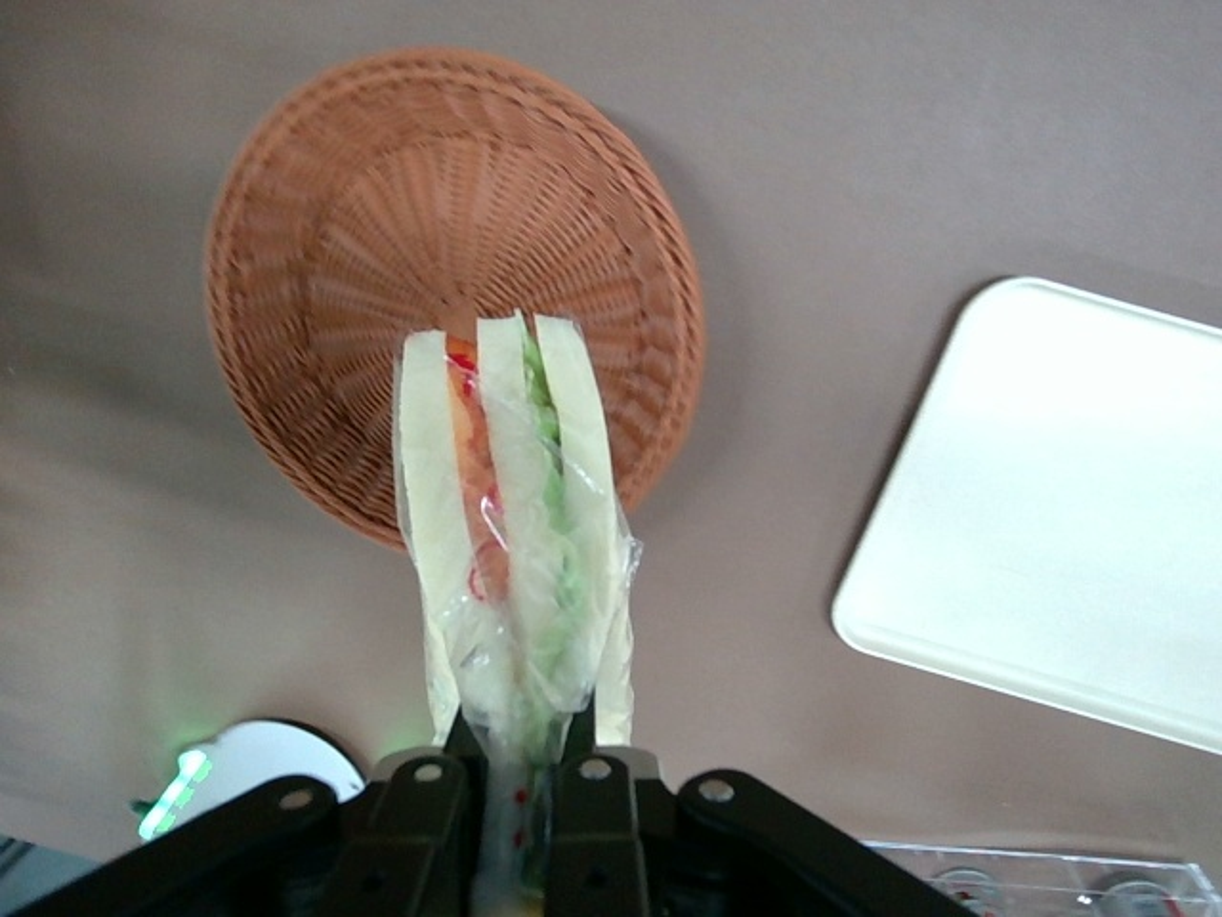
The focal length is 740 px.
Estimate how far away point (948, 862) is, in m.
0.589
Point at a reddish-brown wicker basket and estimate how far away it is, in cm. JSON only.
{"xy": [426, 186], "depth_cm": 43.5}
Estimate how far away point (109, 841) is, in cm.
71.3
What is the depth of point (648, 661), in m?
0.557
